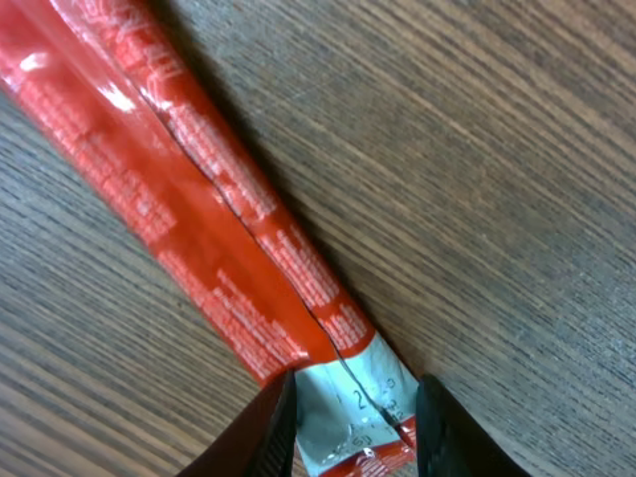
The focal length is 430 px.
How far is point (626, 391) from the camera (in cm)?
9.4
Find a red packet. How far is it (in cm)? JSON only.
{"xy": [78, 57], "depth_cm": 7.9}
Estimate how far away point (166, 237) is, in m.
0.09
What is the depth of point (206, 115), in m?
0.08
